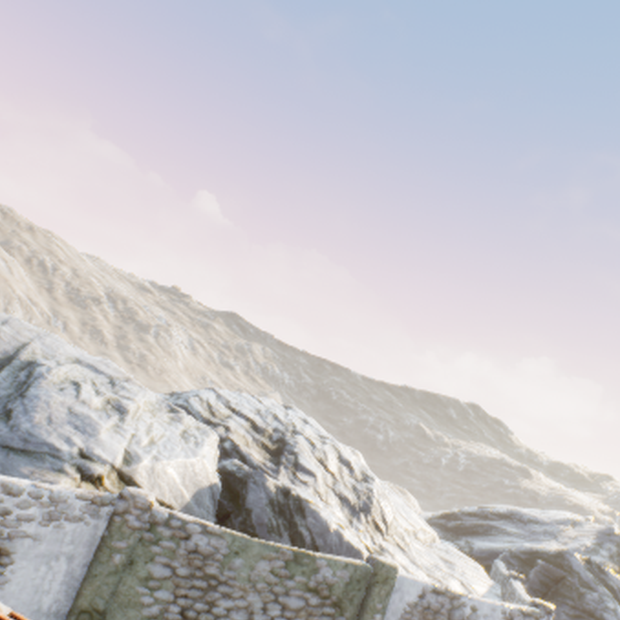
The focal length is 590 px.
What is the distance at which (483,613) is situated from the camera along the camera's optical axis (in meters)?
15.5

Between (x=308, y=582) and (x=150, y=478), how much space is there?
4.56 meters

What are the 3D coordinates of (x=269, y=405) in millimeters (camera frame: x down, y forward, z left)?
(4715, 28736, 1695)

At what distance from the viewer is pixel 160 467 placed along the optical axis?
15202mm

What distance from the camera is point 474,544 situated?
30.9 m

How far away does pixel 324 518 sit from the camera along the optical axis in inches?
672

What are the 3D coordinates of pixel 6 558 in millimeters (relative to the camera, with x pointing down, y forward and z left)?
(4653, 11642, 5469)

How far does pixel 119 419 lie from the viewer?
16.0m

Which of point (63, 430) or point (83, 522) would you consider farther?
point (63, 430)

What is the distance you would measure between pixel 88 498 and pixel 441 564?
16316 millimetres

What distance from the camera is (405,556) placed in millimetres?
21669

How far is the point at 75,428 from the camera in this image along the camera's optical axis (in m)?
14.6

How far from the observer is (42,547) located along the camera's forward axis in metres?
12.0

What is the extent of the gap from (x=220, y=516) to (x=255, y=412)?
9.10m

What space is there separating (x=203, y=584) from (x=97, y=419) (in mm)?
4865

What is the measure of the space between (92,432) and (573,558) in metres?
22.3

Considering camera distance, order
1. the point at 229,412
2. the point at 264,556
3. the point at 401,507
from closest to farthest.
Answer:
the point at 264,556, the point at 229,412, the point at 401,507

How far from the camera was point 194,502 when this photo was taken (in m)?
16.2

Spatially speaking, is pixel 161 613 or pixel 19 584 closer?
pixel 19 584

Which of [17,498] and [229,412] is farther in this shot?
[229,412]

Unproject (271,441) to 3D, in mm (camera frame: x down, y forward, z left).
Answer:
(5429, 24017, 1349)

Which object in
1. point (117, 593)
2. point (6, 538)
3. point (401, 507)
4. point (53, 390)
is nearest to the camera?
point (6, 538)

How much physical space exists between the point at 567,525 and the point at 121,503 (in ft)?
97.3
